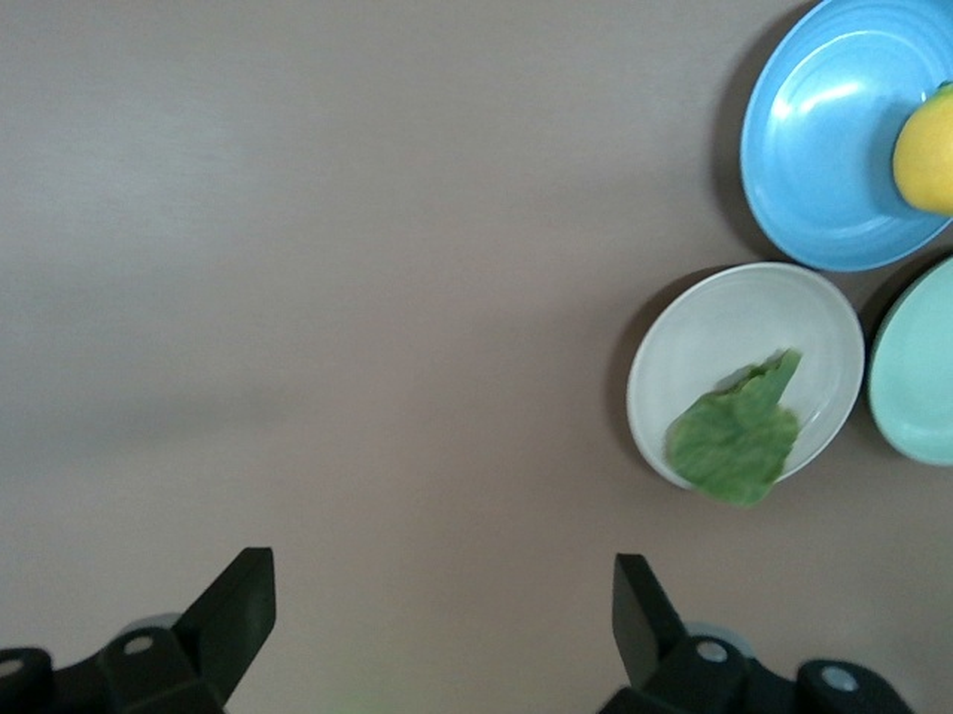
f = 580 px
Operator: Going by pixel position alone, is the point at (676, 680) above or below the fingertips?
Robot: below
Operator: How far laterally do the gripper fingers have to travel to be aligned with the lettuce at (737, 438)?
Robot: 9 inches to the right
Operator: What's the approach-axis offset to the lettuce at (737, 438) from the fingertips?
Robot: 13 inches
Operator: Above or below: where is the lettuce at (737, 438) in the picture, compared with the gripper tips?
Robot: above
